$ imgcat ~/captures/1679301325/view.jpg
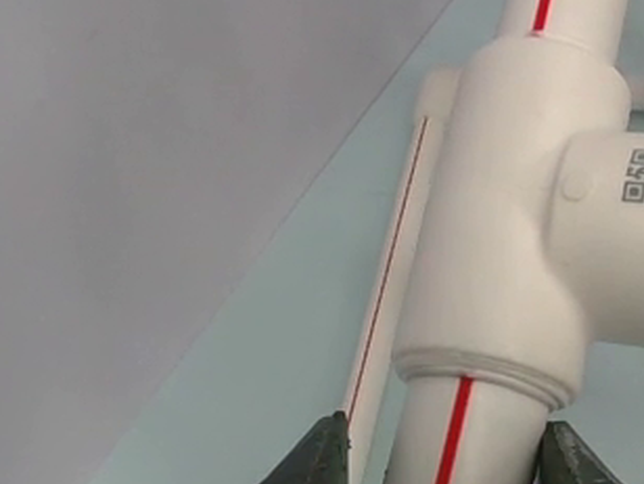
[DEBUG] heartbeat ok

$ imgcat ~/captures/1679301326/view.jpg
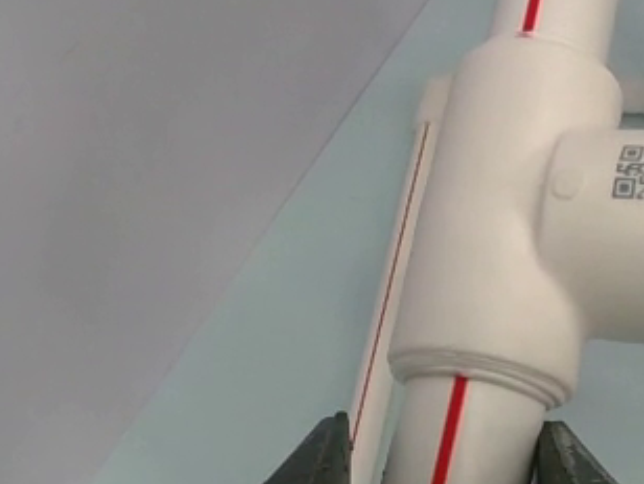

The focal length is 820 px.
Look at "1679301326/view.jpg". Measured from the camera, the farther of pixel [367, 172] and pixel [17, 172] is pixel [367, 172].
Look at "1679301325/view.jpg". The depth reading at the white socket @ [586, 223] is 13.1 cm.
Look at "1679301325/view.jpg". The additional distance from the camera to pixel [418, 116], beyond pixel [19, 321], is 10.1 cm.
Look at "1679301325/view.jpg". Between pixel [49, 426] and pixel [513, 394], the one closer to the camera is pixel [513, 394].
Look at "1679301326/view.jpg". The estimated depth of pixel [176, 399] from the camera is 63.7 cm.
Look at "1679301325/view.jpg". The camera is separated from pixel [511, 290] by 13.3 cm.
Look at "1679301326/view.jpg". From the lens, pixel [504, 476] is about 12.3 cm away.
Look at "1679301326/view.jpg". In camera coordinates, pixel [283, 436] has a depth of 58.4 cm.
